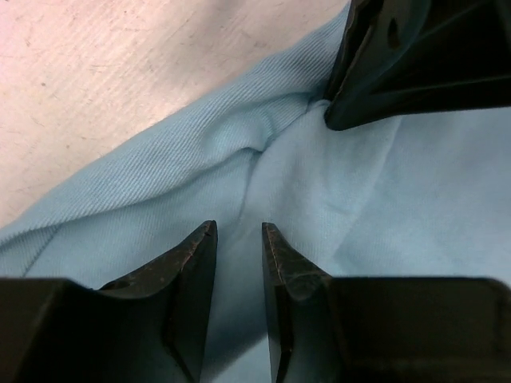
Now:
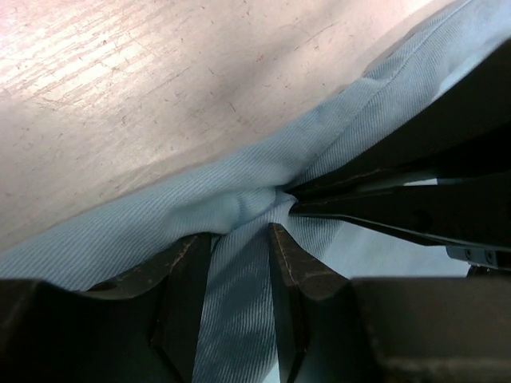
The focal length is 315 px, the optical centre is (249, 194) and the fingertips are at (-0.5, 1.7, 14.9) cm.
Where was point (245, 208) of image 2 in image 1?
[273, 120]
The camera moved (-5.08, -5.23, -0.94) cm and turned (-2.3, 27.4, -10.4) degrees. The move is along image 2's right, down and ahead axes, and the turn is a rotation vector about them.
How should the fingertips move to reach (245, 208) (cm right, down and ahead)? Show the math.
Match in image 1: (273, 120)
Lens distortion: small
Without the rotation = (273, 120) rotated by (2.3, -27.4, 10.4) degrees = (131, 92)
Parallax in y = 92 − 208 = -116 px
Pixels from centre = 92 − 194 = -102 px
Depth = (focal length × move down − pixels from centre × move ahead) ÷ parallax = (315 × (-5.23) − (-102) × (-0.94)) ÷ (-116) = (-1647.45 − 95.88) ÷ (-116) = -1743.33 ÷ (-116) = 15.0 cm
Right of the camera = (x − centre x) × depth ÷ focal length = (245 − 249) × 15.0 ÷ 315 = -0.2 cm
Down from the camera = (y − centre y) × depth ÷ focal length = (208 − 194) × 15.0 ÷ 315 = 0.7 cm
From the fingertips = (right, down, depth) − fingertips = (-0.2, 0.7, 15.0) − (-0.5, 1.7, 14.9) = (0.3, -1.0, 0.1) cm
Is that point where the fingertips would close? maybe
